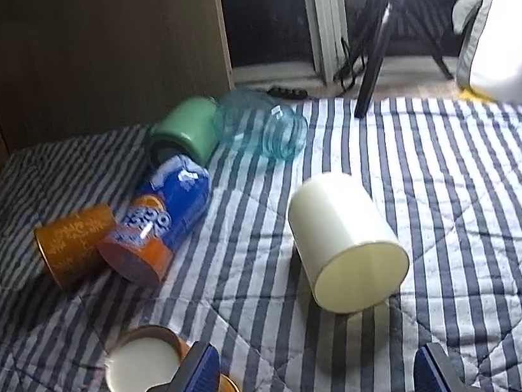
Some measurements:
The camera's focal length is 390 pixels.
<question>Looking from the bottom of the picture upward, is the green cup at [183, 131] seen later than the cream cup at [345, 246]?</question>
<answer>yes</answer>
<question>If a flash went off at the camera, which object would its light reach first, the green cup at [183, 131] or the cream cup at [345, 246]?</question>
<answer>the cream cup</answer>
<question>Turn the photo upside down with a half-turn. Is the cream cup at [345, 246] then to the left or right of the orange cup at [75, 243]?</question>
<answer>left</answer>
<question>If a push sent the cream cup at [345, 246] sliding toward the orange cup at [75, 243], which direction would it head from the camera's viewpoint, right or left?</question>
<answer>left</answer>
